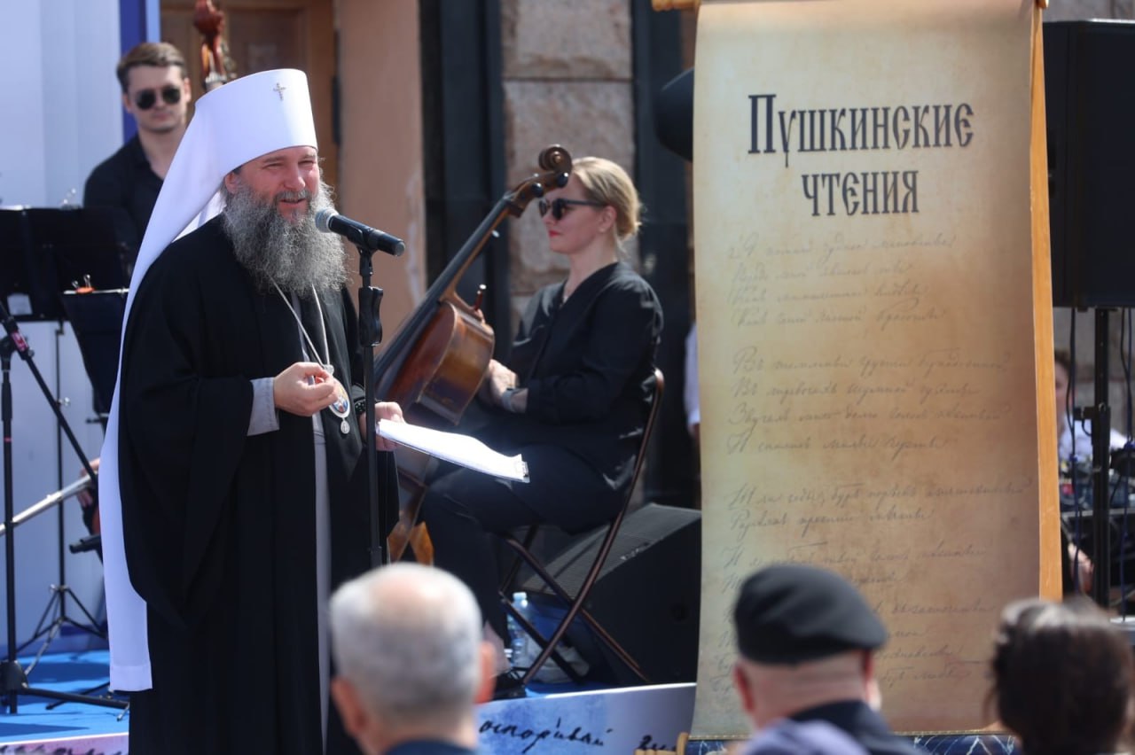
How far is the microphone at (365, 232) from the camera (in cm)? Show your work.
Edges: (315, 214), (403, 253)
Real size parallel to the image plane: about 23.4 cm
Size in pixels = sqrt((403 - 315)^2 + (253 - 214)^2) = 96 px
Focal length: about 3230 px
Depth = focal length * real size / size in pixels = 3230 * 23.4 / 96 = 787.3 cm
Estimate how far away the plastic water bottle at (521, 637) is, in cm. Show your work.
Edges: (518, 591), (525, 669)
Real size parallel to the image plane: about 28.5 cm
Size in pixels = sqrt((525 - 518)^2 + (669 - 591)^2) = 78 px
Depth = focal length * real size / size in pixels = 3230 * 28.5 / 78 = 1180.2 cm
